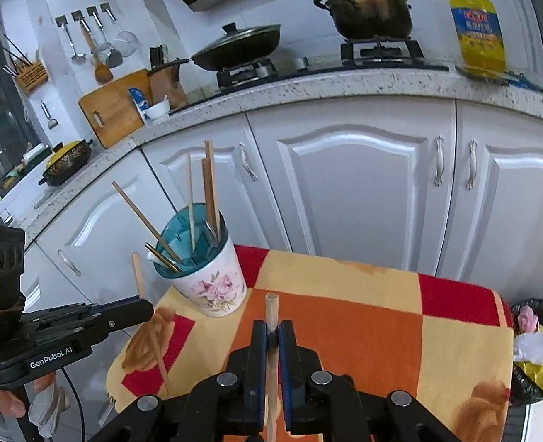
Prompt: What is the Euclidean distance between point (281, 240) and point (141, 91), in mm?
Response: 970

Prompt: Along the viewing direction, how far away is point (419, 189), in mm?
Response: 488

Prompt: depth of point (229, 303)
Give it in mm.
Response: 372

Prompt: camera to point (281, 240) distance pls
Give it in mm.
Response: 804

